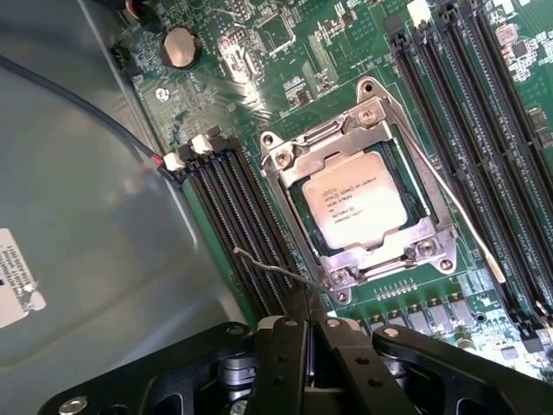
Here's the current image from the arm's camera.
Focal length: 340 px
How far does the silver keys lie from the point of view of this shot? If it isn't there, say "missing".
missing
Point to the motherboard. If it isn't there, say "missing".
(285, 51)
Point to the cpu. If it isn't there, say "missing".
(349, 203)
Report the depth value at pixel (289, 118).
7 inches
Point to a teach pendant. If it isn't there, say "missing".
missing
